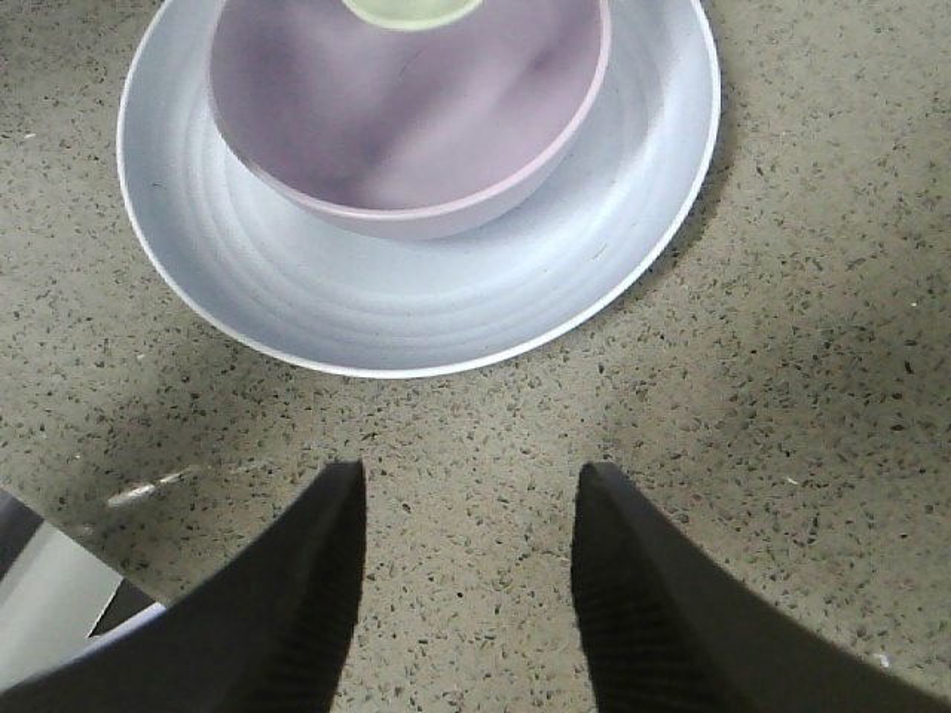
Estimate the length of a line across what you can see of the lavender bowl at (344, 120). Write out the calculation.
Physical size ≈ 11.2 cm
Edge pixels: (216, 120), (583, 120)
Size in the image = 583 - 216 = 367 px
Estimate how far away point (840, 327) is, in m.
0.25
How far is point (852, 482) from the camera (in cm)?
23.2
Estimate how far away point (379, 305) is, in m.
0.26
